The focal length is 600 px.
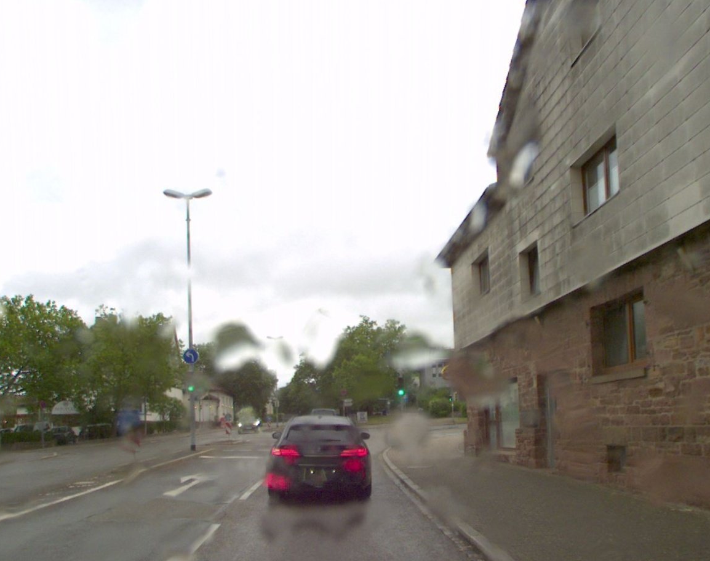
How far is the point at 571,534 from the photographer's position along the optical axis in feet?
21.1

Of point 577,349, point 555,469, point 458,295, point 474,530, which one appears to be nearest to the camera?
point 474,530

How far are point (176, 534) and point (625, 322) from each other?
25.5 feet

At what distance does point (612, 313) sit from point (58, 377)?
45285mm

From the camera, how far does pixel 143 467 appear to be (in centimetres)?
1515

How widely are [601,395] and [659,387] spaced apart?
5.33ft

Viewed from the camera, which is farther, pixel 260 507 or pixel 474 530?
pixel 260 507

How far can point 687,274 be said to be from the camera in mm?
8324

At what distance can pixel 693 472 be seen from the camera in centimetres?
765

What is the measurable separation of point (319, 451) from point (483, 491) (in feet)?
10.1

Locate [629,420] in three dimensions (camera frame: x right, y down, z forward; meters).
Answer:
(4.30, 2.21, 9.39)

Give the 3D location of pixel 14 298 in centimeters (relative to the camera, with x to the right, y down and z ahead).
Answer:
(-2811, 158, 4839)

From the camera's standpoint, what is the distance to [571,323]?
11497mm

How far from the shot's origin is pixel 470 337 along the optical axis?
1727cm

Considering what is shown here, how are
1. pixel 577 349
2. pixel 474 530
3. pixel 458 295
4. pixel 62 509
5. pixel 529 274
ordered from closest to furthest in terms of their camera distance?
1. pixel 474 530
2. pixel 62 509
3. pixel 577 349
4. pixel 529 274
5. pixel 458 295

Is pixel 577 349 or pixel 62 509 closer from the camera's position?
pixel 62 509

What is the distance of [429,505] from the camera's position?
9401mm

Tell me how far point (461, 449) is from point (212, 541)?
1585 centimetres

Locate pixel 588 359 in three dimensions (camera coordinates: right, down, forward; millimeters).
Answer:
(4153, 1438, 10868)

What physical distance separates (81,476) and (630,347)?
13083 millimetres

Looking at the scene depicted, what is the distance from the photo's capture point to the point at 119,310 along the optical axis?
47360 millimetres

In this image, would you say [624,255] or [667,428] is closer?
[667,428]

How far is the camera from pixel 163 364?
4748 centimetres
